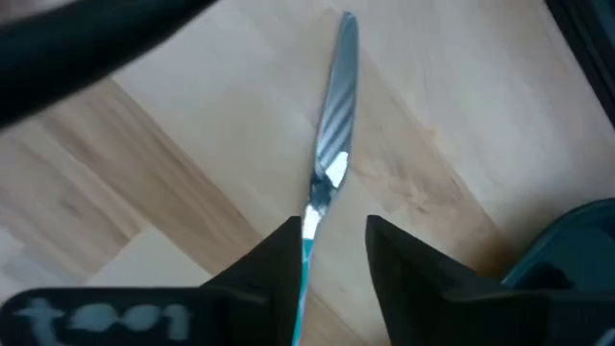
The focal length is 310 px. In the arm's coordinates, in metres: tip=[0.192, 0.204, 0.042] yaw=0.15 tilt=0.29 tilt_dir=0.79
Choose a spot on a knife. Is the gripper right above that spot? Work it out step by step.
Knife: at (329, 144)
Going straight down, the gripper lands at: (307, 196)
Offset right in the picture: about 0.011 m
Offset up in the picture: about 0.027 m
Picture right, in the arm's axes = (cos(yaw), sin(yaw)) = (cos(0.15), sin(0.15)) = (0.989, 0.149)
Picture up, in the arm's axes = (-sin(yaw), cos(yaw)) = (-0.149, 0.989)
Move = offset right * picture right + offset up * picture up = 0.011 * (0.989, 0.149) + 0.027 * (-0.149, 0.989) = (0.007, 0.028) m
Goal = tip + move = (0.192, 0.204) + (0.007, 0.028) = (0.199, 0.232) m
Distance to move = sqrt(0.007^2 + 0.028^2) = 0.029 m
Lined up (within 0.02 m)? 0.029 >= 0.02, so no
